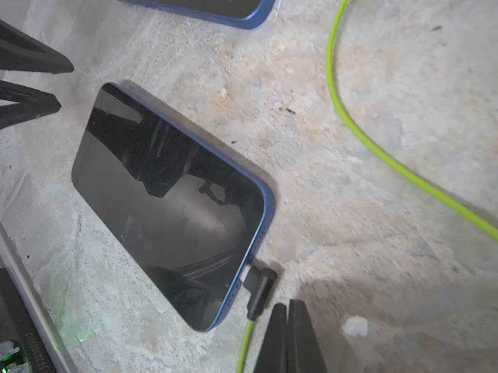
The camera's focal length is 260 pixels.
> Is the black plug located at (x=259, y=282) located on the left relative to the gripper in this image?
yes
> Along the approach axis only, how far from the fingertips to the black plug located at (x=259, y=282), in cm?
1.2 centimeters more.
